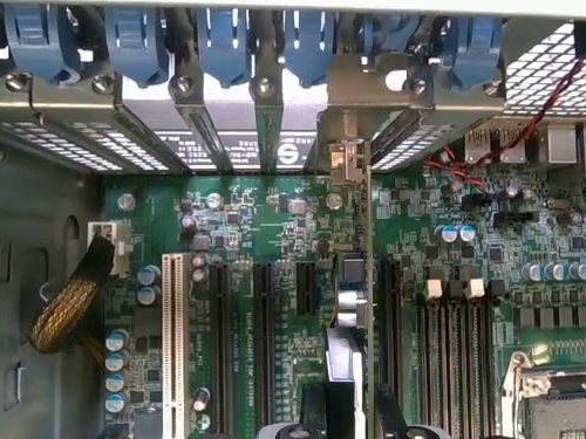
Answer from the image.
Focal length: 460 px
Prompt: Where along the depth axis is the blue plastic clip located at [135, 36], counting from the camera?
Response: 10.2 centimetres

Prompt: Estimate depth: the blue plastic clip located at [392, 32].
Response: 11.1 centimetres

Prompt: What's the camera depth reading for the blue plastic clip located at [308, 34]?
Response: 10.5 centimetres

